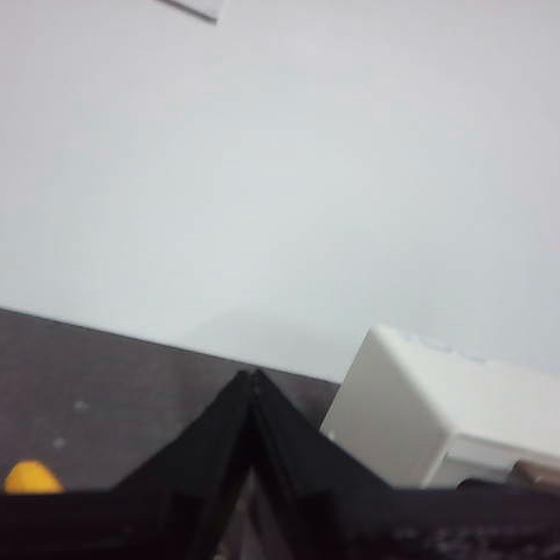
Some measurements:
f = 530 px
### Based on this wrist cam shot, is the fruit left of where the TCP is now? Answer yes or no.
yes

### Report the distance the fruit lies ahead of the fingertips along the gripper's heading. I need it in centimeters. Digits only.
27.0

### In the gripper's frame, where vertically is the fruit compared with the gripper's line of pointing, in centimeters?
down: 25.3

